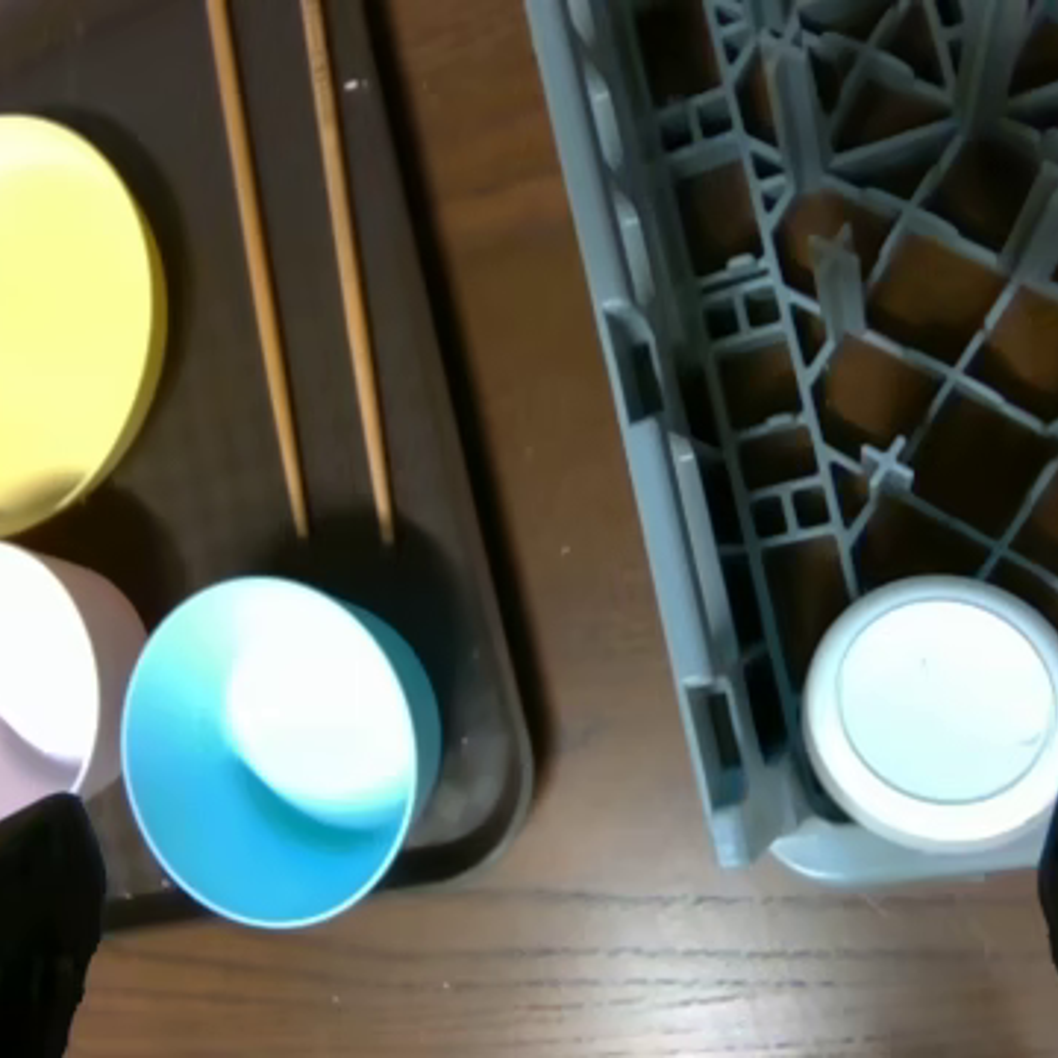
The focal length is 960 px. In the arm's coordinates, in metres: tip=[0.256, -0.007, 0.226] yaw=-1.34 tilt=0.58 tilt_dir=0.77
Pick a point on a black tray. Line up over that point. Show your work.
Black tray: at (95, 63)
Where the gripper would land: (759, 691)
Gap right in the picture ≈ -0.292 m
Gap up in the picture ≈ 0.257 m
Picture right, in the arm's axes = (cos(yaw), sin(yaw)) = (cos(-1.34), sin(-1.34)) = (0.229, -0.973)
Picture up, in the arm's axes = (-sin(yaw), cos(yaw)) = (0.973, 0.229)
Move = gap right * picture right + gap up * picture up = -0.292 * (0.229, -0.973) + 0.257 * (0.973, 0.229) = (0.183, 0.343) m
Goal = tip + move = (0.256, -0.007) + (0.183, 0.343) = (0.439, 0.336) m
Distance to move = sqrt(0.183^2 + 0.343^2) = 0.389 m
Already lined up (within 0.02 m)? 0.389 >= 0.02, so no
